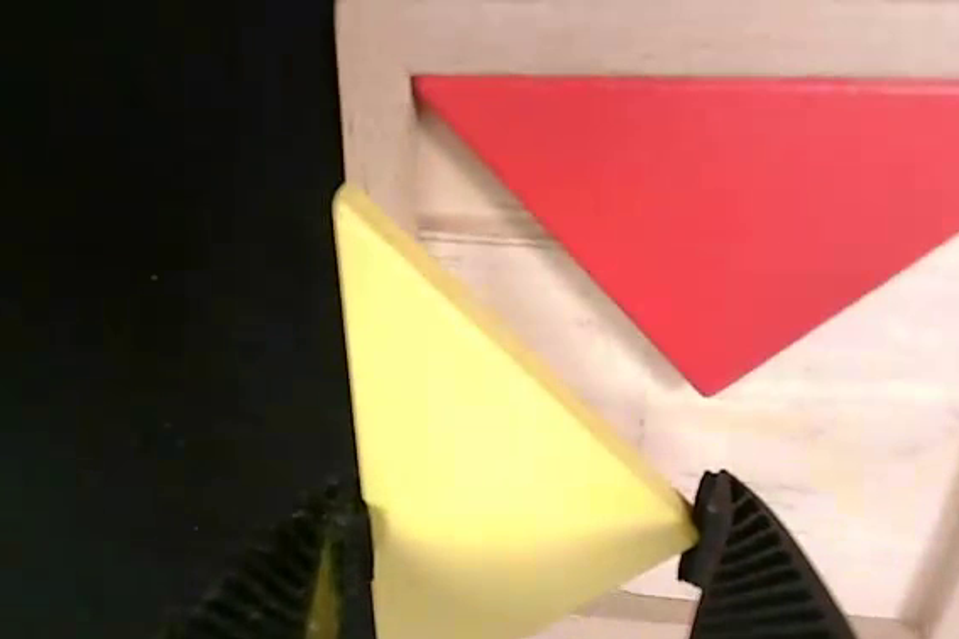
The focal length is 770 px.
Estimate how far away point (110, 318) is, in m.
0.147
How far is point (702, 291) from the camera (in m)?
0.132
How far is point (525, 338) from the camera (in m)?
0.141
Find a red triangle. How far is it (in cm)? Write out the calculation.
Position in the image: (726, 203)
Edges: (700, 392), (705, 80)
Span in pixels = √((705 − 700)² + (392 − 80)²) = 312 px
Actual span ≈ 5.3 cm
Distance = focal length × actual span ÷ span in pixels = 770 × 5.3 ÷ 312 = 13.1 cm
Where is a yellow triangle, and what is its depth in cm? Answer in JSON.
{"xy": [472, 492], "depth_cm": 11.5}
